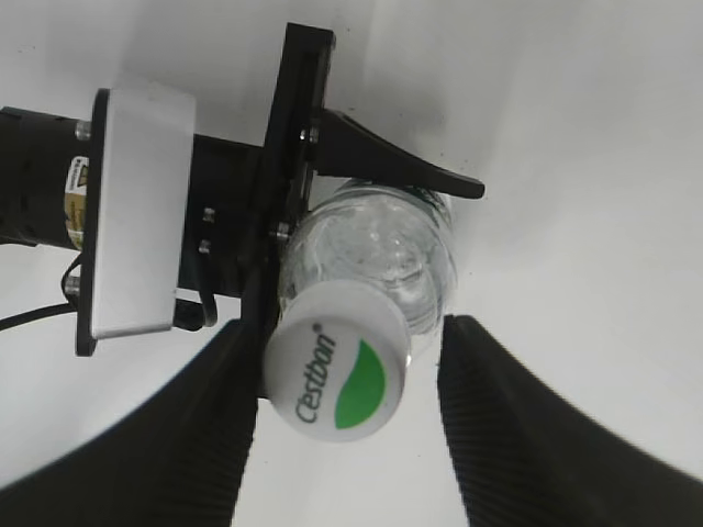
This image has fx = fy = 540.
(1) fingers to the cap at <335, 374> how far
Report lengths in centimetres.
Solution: About 1.9 centimetres.
